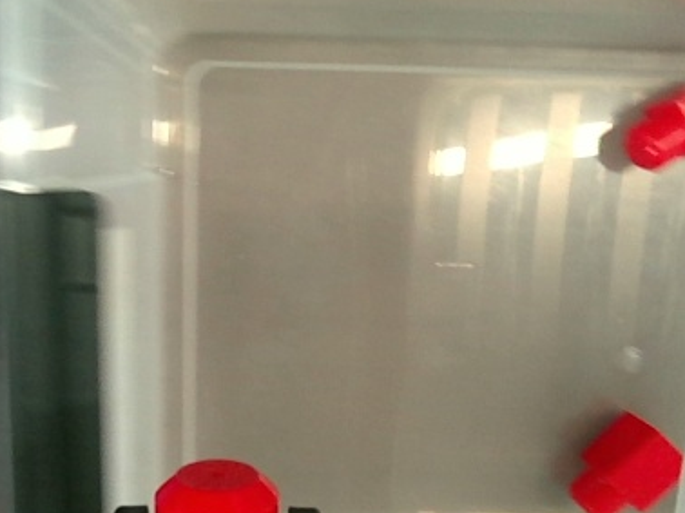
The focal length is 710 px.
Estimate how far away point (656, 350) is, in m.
0.39
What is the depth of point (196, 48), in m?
0.36
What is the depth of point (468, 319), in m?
0.39
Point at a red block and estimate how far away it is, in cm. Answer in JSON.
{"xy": [635, 464], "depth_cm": 36.8}
